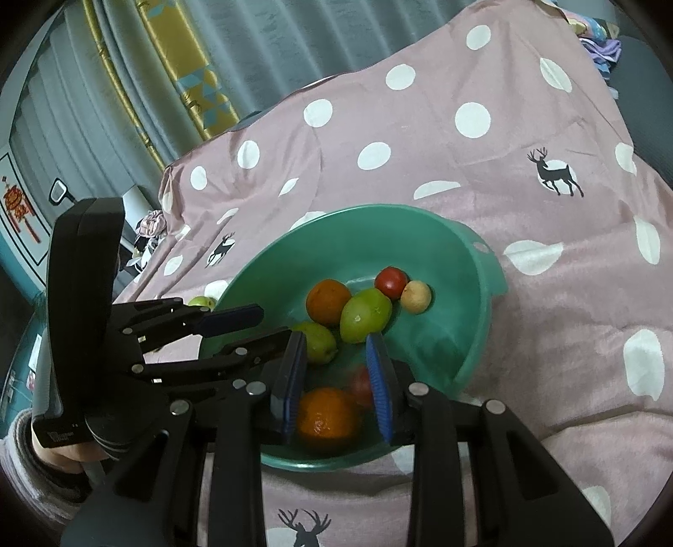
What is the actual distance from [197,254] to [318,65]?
2.567 feet

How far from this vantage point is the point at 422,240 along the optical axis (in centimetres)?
19.5

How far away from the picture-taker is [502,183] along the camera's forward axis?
0.950ft

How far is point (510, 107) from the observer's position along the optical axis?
0.938 feet

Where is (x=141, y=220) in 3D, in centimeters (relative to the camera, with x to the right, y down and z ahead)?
(-77.4, -21.3, 77.9)

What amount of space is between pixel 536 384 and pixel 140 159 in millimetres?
1644

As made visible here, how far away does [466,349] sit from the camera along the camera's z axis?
6.30 inches

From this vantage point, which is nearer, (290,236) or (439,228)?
(439,228)

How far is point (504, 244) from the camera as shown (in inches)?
8.71

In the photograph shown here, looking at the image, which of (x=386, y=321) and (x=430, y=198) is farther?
(x=430, y=198)

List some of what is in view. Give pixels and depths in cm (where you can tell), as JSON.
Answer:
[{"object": "dimpled orange", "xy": [325, 413], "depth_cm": 14.1}, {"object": "blurred red tomato", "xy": [360, 385]}]

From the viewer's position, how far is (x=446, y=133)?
1.249ft

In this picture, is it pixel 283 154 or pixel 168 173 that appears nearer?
pixel 283 154

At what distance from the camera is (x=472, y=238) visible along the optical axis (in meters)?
0.15

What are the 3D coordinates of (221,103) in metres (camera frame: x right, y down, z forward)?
(-0.504, -0.737, 0.842)

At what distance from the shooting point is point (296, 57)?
685 millimetres

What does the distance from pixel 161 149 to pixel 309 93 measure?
86.3 cm

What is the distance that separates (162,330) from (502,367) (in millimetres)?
238
